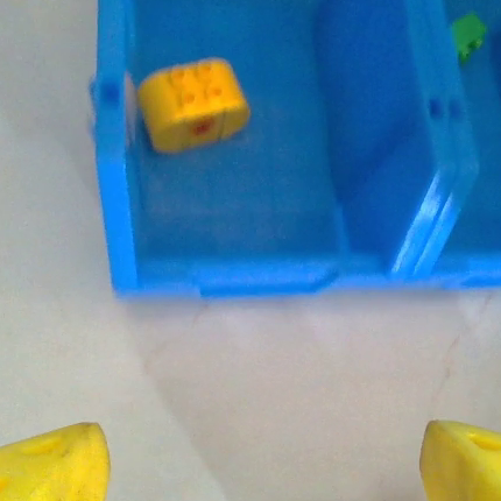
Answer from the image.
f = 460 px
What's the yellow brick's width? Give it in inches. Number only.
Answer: 2.4
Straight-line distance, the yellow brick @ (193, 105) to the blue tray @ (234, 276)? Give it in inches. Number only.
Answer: 4.1
